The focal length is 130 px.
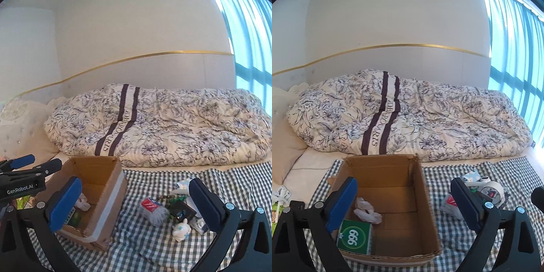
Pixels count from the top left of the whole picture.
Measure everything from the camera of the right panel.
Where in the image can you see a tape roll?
(493, 191)

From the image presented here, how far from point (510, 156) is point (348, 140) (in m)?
0.842

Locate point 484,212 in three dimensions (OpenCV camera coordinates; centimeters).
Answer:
(5.1, 5.0, 6.3)

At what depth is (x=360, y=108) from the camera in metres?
0.731

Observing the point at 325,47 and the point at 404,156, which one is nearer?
the point at 404,156

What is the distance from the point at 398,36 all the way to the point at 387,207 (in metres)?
1.287

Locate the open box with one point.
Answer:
(421, 184)

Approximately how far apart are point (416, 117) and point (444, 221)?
0.585m

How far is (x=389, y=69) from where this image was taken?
3.591 ft

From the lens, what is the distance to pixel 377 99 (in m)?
0.745

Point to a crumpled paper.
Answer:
[368,212]

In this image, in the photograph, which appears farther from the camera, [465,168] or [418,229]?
[465,168]

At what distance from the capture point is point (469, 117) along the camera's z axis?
738 mm

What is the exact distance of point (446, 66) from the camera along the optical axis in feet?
3.491

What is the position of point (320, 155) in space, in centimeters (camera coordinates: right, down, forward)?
(-47.0, 10.1, 57.0)

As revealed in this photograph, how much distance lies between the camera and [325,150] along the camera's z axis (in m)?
0.579

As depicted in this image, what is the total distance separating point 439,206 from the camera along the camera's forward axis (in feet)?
1.202

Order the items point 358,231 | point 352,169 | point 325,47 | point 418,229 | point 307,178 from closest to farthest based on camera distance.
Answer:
point 358,231, point 418,229, point 352,169, point 307,178, point 325,47

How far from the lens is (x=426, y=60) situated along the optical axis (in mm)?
1045

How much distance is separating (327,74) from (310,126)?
0.878m

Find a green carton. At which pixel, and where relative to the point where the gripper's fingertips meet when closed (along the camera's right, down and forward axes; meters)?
[355, 236], offset (-0.113, 0.185, 0.079)
